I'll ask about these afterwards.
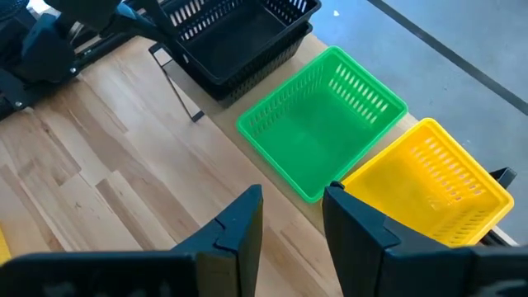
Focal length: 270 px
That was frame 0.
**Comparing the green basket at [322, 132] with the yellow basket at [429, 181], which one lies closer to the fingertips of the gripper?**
green basket

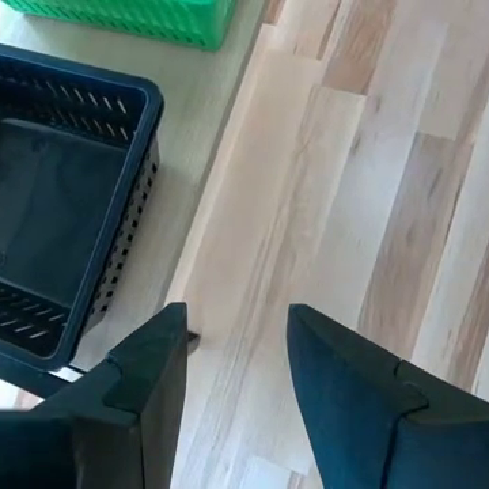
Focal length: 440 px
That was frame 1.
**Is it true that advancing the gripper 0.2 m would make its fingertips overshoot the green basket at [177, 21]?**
yes

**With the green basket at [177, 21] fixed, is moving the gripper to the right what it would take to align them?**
no

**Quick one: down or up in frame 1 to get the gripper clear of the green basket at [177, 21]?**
down

